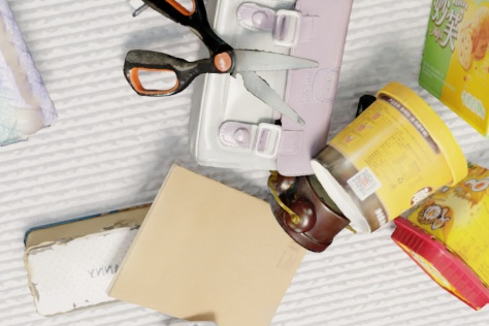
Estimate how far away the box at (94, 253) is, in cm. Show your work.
Edges: (24, 237), (148, 211)
Physical size ≈ 13.5 cm
Apparent size = sqrt((148 - 24)^2 + (237 - 211)^2) = 127 px
Focal length ≈ 950 px
Depth = focal length * physical size / apparent size = 950 * 13.5 / 127 = 101.0 cm
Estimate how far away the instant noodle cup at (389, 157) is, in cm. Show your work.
Edges: (331, 200), (441, 118)
Physical size ≈ 13.5 cm
Apparent size = sqrt((441 - 331)^2 + (200 - 118)^2) = 137 px
Depth = focal length * physical size / apparent size = 950 * 13.5 / 137 = 93.6 cm
